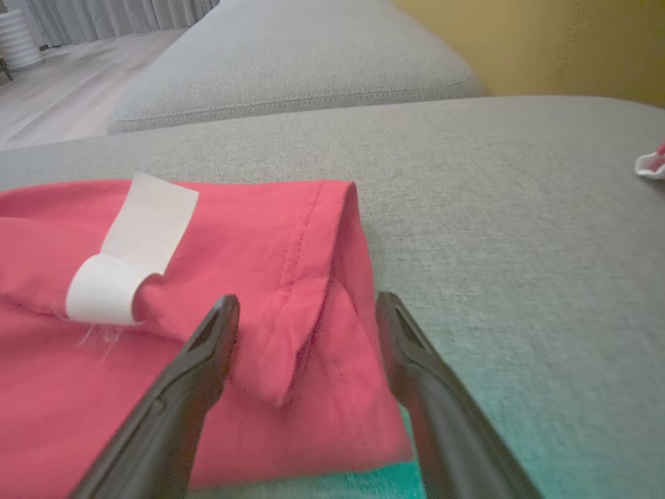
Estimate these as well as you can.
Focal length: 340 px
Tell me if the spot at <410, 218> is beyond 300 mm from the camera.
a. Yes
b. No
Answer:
b
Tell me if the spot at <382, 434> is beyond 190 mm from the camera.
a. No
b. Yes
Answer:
a
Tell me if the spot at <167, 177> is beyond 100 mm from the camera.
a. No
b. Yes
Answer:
b
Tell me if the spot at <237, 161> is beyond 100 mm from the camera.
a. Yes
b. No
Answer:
a
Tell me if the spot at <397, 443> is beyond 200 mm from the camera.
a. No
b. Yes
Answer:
a
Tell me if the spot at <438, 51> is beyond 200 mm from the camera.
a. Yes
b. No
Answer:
a
